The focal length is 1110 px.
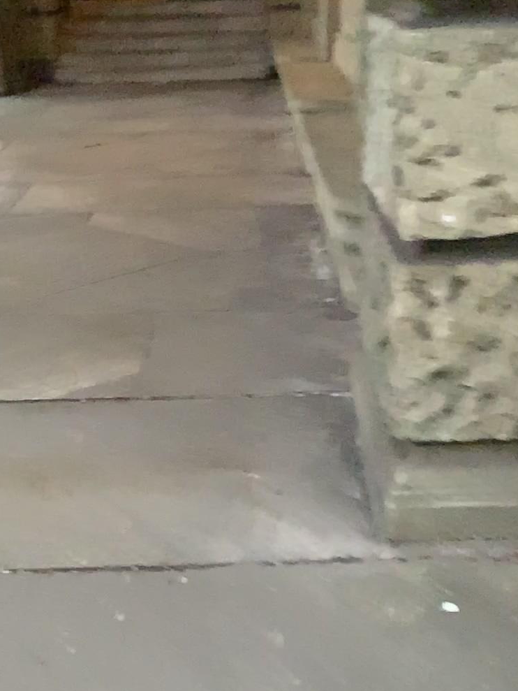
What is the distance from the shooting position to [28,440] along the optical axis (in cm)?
340

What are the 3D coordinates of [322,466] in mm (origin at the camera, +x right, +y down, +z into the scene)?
(185, 353, 3227)

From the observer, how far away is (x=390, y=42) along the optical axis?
2.46 m

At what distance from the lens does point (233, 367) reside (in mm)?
3948

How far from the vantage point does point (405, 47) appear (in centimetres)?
242

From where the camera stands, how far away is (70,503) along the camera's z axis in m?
3.02

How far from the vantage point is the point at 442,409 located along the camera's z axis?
8.89 ft

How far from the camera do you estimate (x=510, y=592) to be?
2583 millimetres

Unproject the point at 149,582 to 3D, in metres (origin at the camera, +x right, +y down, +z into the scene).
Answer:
(-0.26, 0.57, 2.66)

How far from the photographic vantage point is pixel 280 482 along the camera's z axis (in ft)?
10.3

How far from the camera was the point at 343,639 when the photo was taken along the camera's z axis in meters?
2.43
